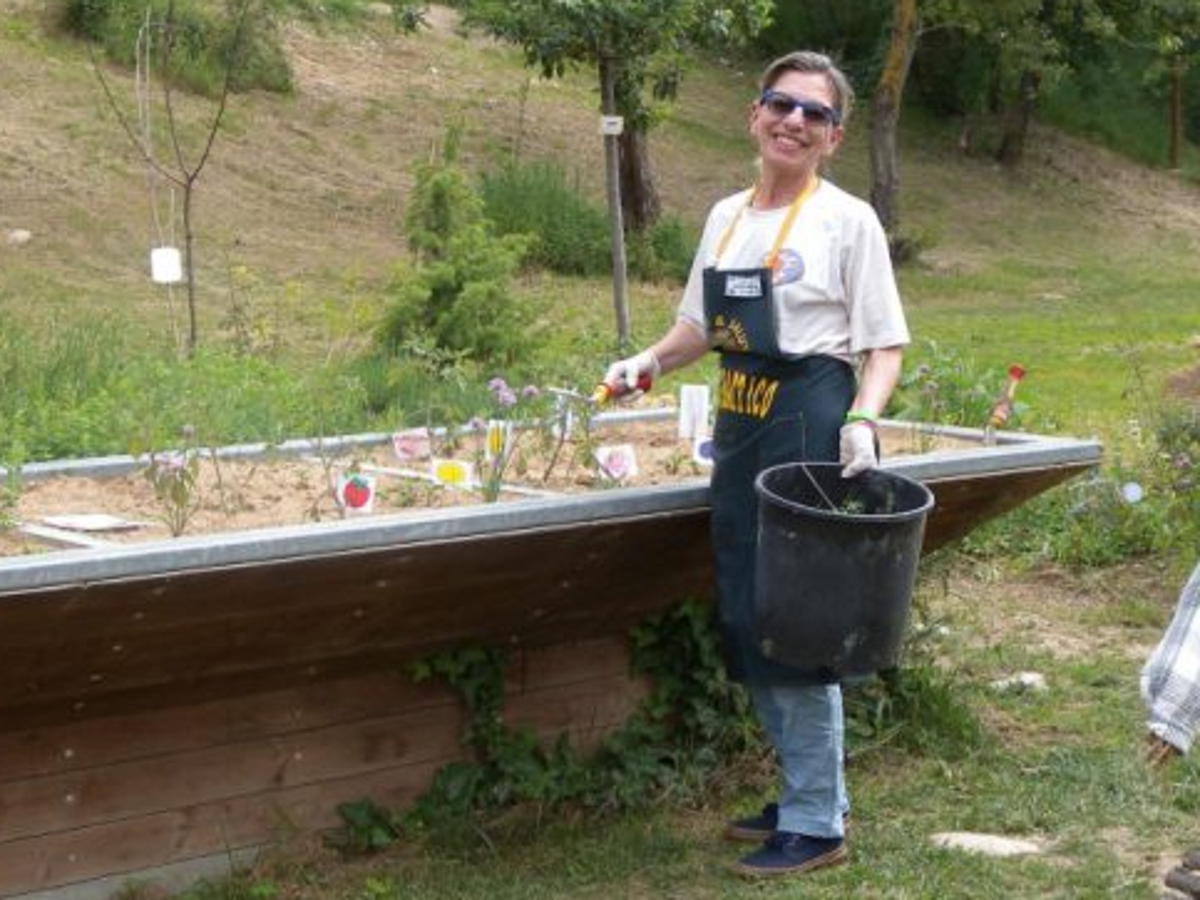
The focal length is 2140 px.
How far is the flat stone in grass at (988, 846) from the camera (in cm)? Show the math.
Edges: (931, 839), (1044, 851)
Real size: about 28.8 cm
Size in pixels = sqrt((1044 - 931)^2 + (851 - 839)^2) = 114 px
Distance from the camera = focal length * real size / size in pixels = 2140 * 28.8 / 114 = 540.6 cm
